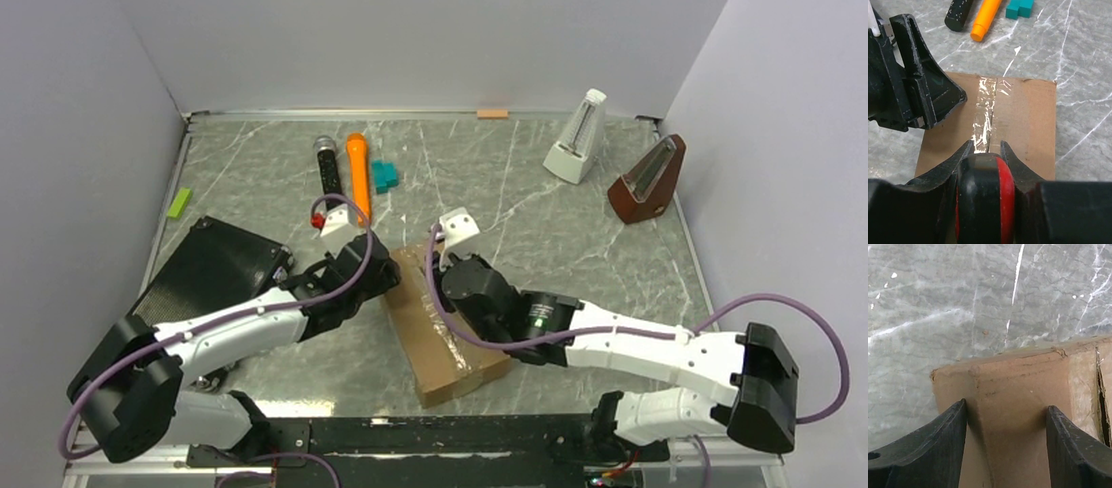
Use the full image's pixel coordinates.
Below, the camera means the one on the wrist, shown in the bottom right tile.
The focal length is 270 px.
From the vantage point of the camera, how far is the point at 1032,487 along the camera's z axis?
0.139m

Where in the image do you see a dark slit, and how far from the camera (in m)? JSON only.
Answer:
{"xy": [1102, 410], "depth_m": 0.158}

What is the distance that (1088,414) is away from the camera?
15.5 centimetres

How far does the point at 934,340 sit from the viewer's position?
0.225m

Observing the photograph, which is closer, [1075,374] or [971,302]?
[1075,374]

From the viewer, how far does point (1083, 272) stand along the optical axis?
0.282m

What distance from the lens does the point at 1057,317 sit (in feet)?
0.883

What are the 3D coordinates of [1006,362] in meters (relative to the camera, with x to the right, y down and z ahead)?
(0.009, -0.002, 0.135)

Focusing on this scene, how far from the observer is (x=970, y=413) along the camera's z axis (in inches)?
5.48

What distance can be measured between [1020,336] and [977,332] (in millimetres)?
43

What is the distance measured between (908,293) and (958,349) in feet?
0.188

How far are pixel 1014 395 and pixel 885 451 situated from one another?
0.224ft

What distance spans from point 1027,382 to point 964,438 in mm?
43

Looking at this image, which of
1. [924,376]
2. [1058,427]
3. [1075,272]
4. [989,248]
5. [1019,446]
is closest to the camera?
[1058,427]

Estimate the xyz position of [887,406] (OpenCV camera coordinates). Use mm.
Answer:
(-78, 32, 212)

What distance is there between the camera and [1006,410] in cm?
13.4

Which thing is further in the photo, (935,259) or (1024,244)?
(1024,244)

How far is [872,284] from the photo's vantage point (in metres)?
0.209
